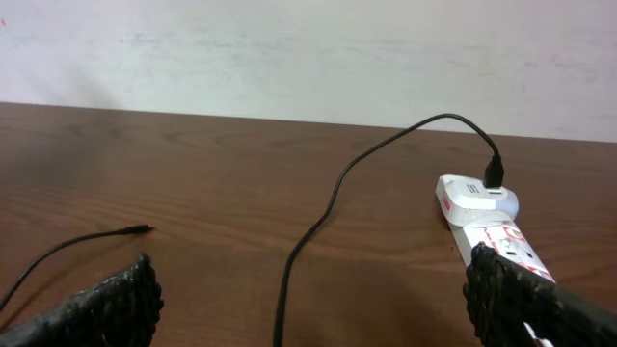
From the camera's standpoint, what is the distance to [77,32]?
593 millimetres

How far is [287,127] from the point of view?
59.4cm

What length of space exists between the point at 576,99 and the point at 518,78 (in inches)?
4.36

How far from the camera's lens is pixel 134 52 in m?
0.597

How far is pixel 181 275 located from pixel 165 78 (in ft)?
1.487

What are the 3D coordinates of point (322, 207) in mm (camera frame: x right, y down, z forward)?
(21, 44, 390)

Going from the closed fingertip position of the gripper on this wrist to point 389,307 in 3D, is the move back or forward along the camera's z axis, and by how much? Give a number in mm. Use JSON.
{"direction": "forward", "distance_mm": 176}

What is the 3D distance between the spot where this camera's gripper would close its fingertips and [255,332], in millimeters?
187

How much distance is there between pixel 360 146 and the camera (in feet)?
1.738

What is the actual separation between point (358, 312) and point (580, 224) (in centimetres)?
30.3

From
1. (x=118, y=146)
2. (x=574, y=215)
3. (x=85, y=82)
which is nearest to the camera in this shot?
(x=574, y=215)

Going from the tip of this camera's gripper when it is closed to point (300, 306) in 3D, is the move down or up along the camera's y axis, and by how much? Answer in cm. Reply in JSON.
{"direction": "down", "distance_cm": 8.2}

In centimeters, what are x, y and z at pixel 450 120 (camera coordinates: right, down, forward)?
(27.5, -9.8, 59.0)

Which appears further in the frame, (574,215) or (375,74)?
(375,74)

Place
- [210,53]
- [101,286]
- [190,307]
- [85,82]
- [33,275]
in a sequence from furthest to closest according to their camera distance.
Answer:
1. [85,82]
2. [210,53]
3. [33,275]
4. [190,307]
5. [101,286]

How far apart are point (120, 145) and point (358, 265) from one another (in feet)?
1.475

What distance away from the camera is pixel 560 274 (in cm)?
30.2

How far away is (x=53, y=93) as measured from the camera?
0.669m

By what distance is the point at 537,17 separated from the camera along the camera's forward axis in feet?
1.576

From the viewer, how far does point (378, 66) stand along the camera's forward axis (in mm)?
549

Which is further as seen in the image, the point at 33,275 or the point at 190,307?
the point at 33,275

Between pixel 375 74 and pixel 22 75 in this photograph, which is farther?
pixel 22 75

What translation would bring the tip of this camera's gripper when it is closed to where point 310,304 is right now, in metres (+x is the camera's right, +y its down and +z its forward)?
(0.005, 0.081, 0.179)

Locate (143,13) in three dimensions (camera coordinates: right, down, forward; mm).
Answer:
(-293, -285, 559)

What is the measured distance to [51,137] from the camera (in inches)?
21.79

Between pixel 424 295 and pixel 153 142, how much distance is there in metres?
0.479

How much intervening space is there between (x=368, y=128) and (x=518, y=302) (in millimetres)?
539
